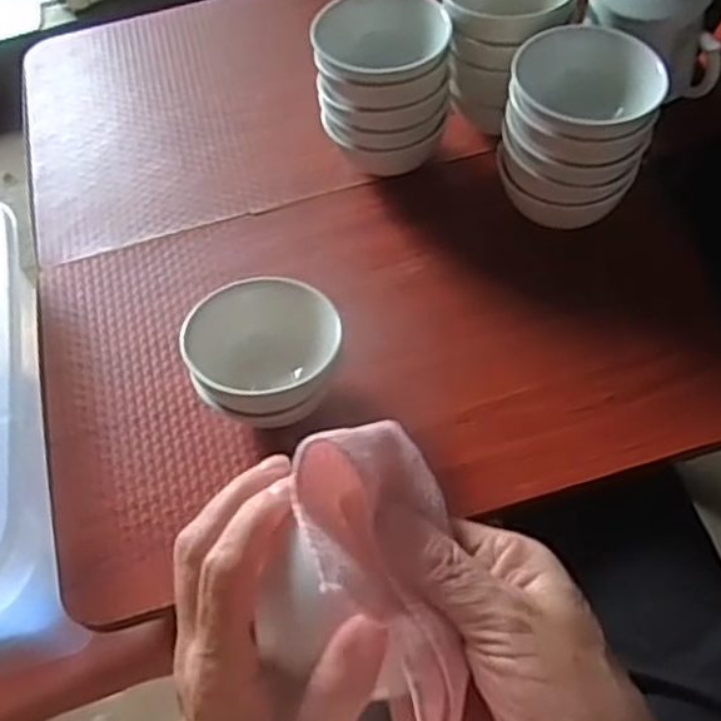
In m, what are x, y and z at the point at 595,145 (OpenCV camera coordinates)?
(0.151, -0.138, 0.537)

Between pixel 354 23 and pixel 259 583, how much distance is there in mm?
447

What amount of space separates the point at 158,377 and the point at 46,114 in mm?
309

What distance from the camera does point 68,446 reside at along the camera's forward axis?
0.578 m

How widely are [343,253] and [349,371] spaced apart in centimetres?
9.8

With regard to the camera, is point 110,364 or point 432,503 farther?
point 110,364

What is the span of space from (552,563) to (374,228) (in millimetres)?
384

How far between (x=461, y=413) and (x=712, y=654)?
207mm

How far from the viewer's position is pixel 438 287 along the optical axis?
0.620 meters

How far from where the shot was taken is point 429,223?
64.8 cm

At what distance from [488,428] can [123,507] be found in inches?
9.60

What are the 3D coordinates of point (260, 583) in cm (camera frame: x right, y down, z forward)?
(-3.6, 8.1, 31.3)

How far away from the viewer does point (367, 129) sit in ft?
2.004

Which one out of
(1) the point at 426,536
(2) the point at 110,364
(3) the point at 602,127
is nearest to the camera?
(1) the point at 426,536

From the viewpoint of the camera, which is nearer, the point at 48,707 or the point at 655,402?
the point at 655,402

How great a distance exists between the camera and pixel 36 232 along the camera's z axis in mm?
683

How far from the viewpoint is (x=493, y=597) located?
0.288 metres

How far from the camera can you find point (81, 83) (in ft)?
2.557

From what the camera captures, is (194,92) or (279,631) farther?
(194,92)

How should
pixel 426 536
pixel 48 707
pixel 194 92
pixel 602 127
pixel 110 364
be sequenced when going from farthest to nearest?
1. pixel 194 92
2. pixel 48 707
3. pixel 110 364
4. pixel 602 127
5. pixel 426 536

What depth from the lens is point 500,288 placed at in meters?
0.619

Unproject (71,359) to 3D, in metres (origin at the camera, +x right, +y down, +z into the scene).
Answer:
(-0.206, -0.001, 0.611)

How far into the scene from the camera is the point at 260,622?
31.3 cm
